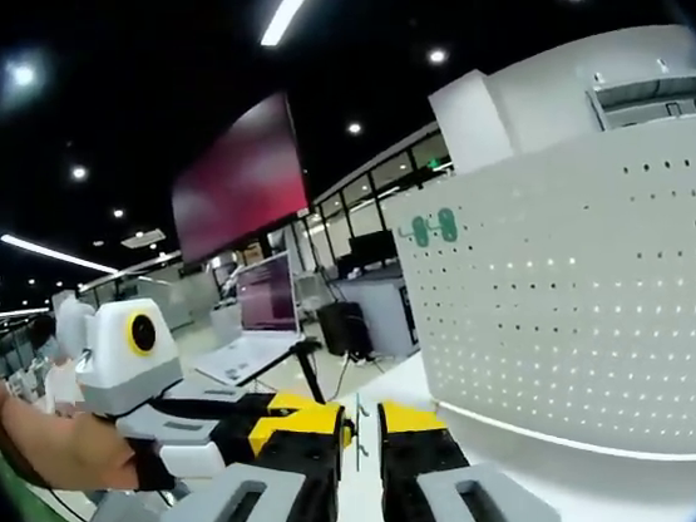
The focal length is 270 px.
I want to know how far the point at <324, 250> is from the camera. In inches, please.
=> 229.3
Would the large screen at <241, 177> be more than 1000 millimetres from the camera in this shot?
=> no
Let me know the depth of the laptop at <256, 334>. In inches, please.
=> 33.1
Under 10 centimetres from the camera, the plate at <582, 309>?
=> no
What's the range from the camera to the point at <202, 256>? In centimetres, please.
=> 77.5
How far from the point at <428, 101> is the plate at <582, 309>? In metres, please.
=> 3.845
